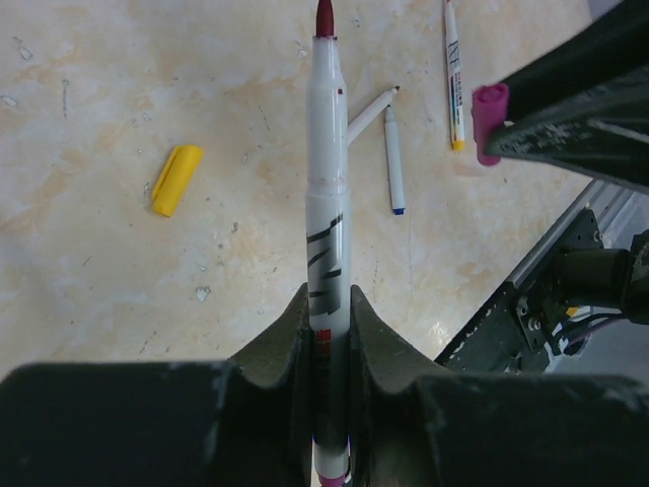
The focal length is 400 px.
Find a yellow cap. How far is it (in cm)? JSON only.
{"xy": [184, 161], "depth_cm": 21.5}
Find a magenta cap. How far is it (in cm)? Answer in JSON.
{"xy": [490, 100], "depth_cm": 14.5}
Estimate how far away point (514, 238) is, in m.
0.409
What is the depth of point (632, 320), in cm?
37.1
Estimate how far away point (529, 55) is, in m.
0.427
